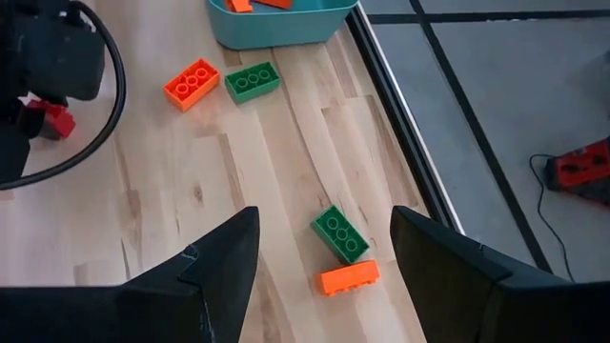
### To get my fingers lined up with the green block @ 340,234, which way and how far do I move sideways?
3.1 centimeters to the right

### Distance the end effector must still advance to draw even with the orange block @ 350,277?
17.0 centimeters

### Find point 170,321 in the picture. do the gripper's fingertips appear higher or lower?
higher

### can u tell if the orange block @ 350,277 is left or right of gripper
right

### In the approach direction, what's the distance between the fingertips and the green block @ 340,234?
21.0 centimeters

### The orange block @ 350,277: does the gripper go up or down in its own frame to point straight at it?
down

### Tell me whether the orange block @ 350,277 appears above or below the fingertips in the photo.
below

